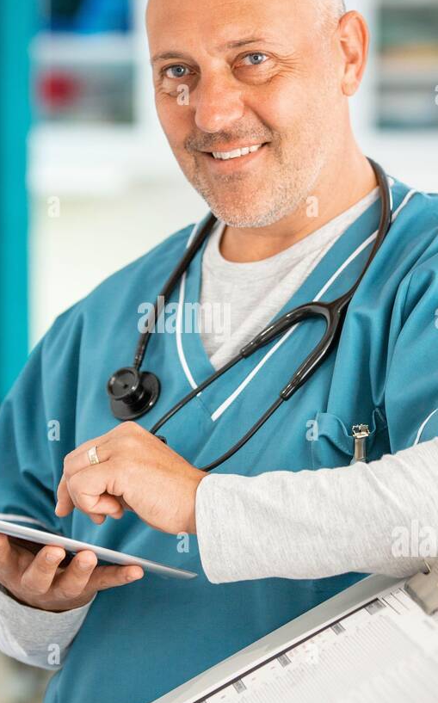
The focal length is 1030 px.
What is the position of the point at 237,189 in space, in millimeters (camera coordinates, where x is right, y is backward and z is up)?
(19, -1060, 166)

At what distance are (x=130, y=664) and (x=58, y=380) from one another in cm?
34

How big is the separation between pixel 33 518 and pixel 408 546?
52cm

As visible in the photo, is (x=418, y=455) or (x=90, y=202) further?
(x=90, y=202)

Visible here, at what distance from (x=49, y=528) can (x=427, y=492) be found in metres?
0.54

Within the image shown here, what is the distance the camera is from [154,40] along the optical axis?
41.9 inches

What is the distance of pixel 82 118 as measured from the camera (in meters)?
2.59

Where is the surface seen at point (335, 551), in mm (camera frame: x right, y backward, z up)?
(86, -762, -148)

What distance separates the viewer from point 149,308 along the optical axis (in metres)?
1.13

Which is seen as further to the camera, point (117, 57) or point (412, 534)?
point (117, 57)

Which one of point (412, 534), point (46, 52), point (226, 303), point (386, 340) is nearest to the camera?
point (412, 534)

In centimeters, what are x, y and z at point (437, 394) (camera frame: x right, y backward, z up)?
(18, -83, -3)

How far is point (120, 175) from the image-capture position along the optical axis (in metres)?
2.71

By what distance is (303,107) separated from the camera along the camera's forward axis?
3.46 ft

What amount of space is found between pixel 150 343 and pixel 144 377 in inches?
2.2

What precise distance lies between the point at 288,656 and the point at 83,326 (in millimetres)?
525

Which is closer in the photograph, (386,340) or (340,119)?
(386,340)

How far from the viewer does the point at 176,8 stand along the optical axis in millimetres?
1036

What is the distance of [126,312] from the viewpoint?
45.2 inches

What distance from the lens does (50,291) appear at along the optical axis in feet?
9.24

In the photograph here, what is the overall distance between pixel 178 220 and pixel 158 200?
0.08 meters

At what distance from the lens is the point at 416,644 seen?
2.29 feet

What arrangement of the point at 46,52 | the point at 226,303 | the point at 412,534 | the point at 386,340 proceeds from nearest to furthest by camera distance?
the point at 412,534 < the point at 386,340 < the point at 226,303 < the point at 46,52
